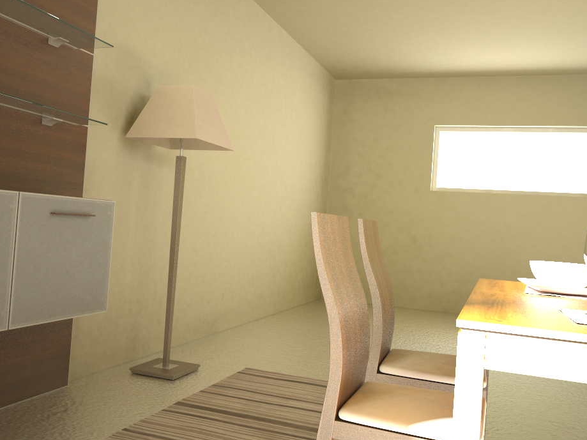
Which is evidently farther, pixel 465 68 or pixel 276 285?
pixel 465 68

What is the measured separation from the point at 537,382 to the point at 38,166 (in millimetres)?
3453

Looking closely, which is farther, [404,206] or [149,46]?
[404,206]

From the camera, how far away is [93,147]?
10.8 ft

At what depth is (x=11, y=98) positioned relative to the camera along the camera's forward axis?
7.86 ft

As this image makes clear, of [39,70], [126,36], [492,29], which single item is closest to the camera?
[39,70]

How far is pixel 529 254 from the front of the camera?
679 centimetres

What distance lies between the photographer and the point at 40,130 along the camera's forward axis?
287 cm

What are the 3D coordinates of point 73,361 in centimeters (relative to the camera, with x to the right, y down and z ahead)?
(-125, 81, 327)

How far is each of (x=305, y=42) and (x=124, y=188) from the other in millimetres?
3386

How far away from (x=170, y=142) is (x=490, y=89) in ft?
15.3

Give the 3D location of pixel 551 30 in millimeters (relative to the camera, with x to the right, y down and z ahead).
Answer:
(2460, -1809, 5319)

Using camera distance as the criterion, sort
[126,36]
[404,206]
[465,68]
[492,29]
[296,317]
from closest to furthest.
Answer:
[126,36]
[492,29]
[296,317]
[465,68]
[404,206]

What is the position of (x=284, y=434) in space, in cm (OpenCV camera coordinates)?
(-4, 99, 264)

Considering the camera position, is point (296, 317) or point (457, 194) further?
point (457, 194)

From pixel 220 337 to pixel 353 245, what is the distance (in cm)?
320

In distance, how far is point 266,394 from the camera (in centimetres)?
324

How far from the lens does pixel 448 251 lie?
7.12 meters

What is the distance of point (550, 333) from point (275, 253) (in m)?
4.90

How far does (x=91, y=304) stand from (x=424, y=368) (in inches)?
64.6

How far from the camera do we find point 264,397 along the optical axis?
3.19 metres

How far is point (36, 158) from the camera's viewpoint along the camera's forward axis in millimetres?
2865

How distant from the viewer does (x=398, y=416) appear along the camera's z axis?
5.05 ft
